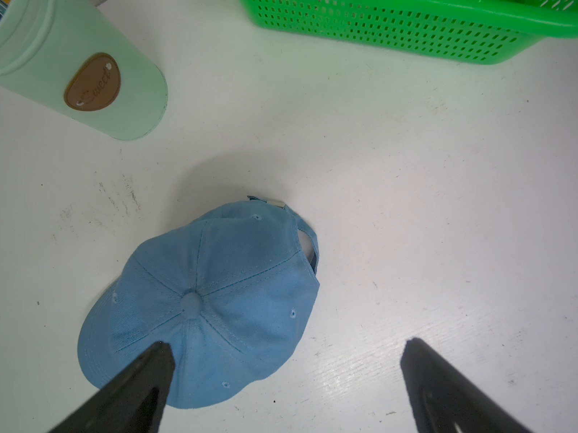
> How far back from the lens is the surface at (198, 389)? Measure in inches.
7.3 inches.
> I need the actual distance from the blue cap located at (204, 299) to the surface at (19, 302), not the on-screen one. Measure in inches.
13.5 inches.
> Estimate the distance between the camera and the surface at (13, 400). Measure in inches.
12.6 inches.
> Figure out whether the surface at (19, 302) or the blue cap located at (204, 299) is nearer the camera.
The blue cap located at (204, 299).
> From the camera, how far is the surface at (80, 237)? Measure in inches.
12.5 inches.
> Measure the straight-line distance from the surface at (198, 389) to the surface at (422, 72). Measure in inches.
14.2 inches.
